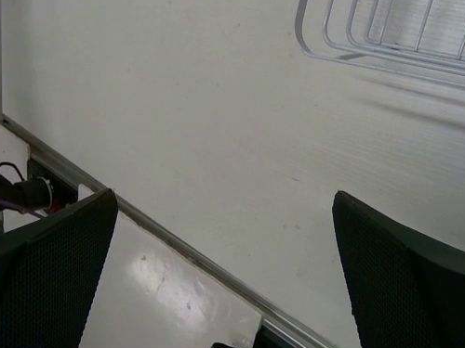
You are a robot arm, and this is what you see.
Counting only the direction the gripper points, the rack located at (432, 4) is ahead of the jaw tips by 19.7 cm.
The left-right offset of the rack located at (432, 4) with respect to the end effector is 15.9 cm to the right.
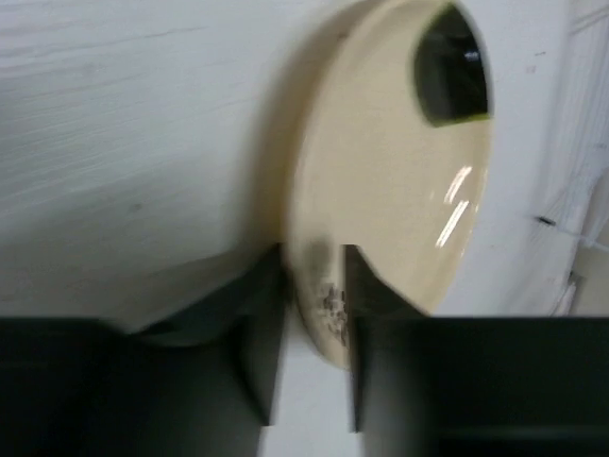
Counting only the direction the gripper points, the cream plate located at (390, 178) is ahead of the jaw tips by 4.1 cm.
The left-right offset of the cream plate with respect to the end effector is 3.1 cm to the right.
